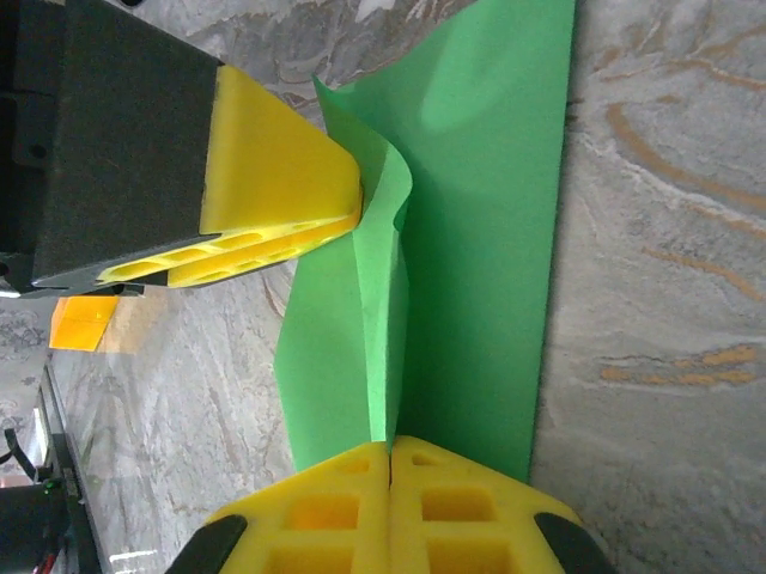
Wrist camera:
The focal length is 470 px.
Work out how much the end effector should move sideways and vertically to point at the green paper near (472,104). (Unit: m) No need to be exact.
0.02 m right and 0.06 m up.
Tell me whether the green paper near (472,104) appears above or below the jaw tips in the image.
The green paper near (472,104) appears above the jaw tips in the image.
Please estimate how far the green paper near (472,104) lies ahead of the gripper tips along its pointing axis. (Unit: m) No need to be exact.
0.05 m from the fingertips.
